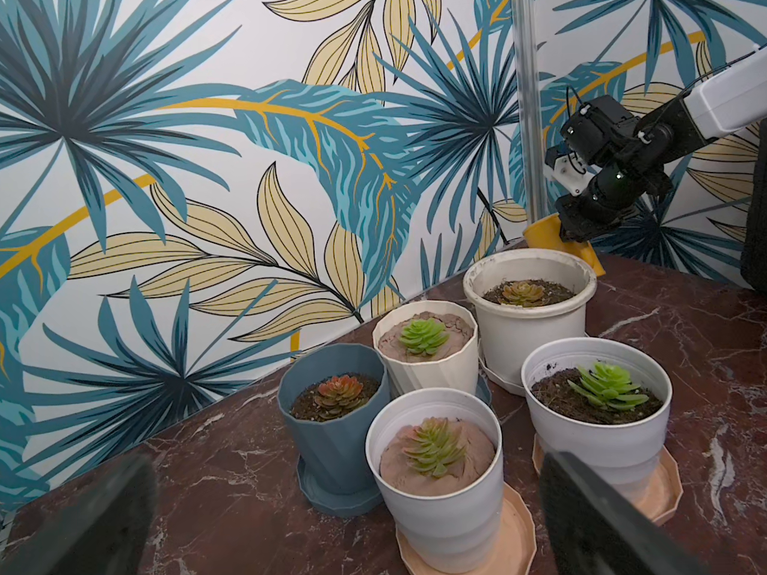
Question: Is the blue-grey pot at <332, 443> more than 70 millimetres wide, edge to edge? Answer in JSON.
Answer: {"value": true}

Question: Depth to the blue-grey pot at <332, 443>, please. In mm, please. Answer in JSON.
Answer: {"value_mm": 438}

